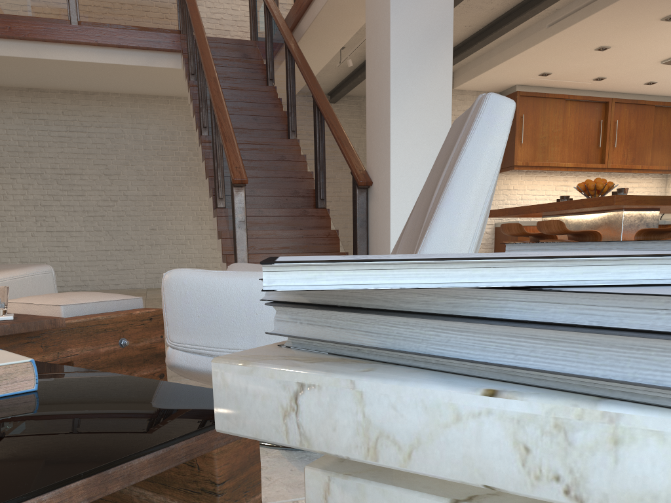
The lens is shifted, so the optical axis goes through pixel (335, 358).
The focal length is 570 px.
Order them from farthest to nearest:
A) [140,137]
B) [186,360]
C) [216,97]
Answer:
[140,137] → [216,97] → [186,360]

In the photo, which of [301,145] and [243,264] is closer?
[243,264]

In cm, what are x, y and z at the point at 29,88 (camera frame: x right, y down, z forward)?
(-431, -380, 803)

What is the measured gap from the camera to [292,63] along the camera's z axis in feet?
18.8

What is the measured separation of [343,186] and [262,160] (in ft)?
4.56

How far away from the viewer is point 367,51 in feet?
13.2

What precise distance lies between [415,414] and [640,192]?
1096 centimetres

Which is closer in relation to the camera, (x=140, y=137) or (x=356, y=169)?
(x=356, y=169)

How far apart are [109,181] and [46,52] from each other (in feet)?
6.55

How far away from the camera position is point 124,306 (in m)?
2.19

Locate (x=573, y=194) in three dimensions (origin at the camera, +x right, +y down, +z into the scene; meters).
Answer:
(3.85, -2.64, 9.23)

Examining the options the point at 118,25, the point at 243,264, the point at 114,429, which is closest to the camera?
the point at 114,429

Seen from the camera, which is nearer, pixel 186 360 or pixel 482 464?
pixel 482 464

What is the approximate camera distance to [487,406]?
310 millimetres

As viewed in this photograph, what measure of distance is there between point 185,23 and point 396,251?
6394mm

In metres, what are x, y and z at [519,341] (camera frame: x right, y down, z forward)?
(0.10, -0.01, 0.31)

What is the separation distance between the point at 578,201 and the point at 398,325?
469cm

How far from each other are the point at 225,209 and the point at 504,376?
454cm

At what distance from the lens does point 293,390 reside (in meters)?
0.38

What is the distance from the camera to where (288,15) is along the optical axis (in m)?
6.55

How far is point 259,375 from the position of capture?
40cm

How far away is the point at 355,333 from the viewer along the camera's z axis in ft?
1.30

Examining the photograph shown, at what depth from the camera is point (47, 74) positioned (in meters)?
7.46
